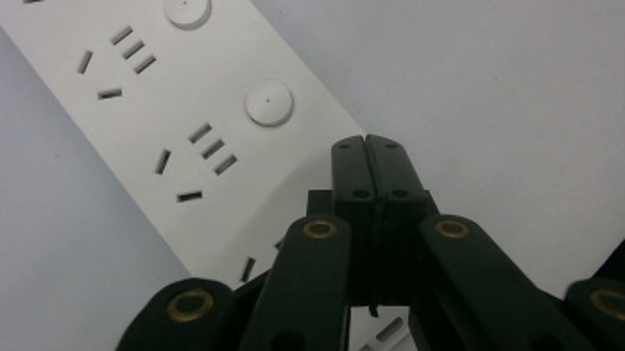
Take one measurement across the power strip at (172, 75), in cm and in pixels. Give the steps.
True size ≈ 6.8 cm
Opposite edges: (90, 139), (257, 11)
Apparent size = √((257 − 90)² + (139 − 11)²) = 210 px
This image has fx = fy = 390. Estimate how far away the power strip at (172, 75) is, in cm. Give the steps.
Distance from the camera = focal length × true size / apparent size = 390 × 6.8 / 210 = 12.6 cm
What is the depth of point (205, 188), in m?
0.12
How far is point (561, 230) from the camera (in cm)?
14.3
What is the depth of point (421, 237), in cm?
7.3
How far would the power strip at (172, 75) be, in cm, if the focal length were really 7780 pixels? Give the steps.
Distance from the camera = focal length × true size / apparent size = 7780 × 6.8 / 210 = 251.9 cm
